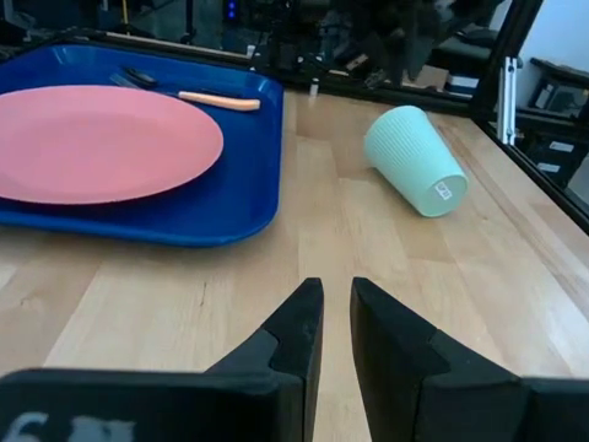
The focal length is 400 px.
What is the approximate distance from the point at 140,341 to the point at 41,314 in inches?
2.58

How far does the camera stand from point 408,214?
1.377ft

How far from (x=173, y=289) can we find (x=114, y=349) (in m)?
0.058

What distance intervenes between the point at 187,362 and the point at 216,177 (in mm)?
223

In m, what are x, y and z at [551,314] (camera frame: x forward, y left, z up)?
(0.323, -0.213, -0.078)

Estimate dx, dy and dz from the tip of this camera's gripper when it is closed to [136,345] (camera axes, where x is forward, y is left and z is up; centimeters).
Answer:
(12.9, 10.6, -5.5)

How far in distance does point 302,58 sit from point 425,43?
27.7cm

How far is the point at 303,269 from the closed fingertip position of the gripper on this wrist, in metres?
0.212

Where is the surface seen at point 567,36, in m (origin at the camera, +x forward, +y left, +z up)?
(2.931, -2.041, 1.380)

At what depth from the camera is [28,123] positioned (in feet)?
1.381

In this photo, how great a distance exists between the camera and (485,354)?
0.276 m

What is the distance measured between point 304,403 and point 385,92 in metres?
0.750

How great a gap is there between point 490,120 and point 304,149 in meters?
0.424

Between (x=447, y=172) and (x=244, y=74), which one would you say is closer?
(x=447, y=172)

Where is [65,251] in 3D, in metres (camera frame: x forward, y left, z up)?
(0.293, 0.169, -0.022)

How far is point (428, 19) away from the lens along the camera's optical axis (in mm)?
455

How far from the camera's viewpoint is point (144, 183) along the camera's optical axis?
0.370 metres

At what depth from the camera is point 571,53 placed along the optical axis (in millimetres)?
2970

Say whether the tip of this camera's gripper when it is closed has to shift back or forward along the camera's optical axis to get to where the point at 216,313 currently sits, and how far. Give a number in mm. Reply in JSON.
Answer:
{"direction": "forward", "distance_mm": 159}

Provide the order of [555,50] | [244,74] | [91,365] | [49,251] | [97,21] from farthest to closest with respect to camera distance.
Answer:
[555,50], [97,21], [244,74], [49,251], [91,365]

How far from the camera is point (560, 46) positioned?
2988 millimetres

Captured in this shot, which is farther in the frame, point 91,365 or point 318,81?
point 318,81

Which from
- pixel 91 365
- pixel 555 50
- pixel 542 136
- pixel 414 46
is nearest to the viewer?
pixel 91 365

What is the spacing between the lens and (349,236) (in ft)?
1.211

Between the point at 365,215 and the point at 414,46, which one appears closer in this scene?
the point at 365,215

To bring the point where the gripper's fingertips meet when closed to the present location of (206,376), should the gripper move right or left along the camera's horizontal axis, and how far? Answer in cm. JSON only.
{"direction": "left", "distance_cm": 1.9}

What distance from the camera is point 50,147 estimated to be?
39.7 cm
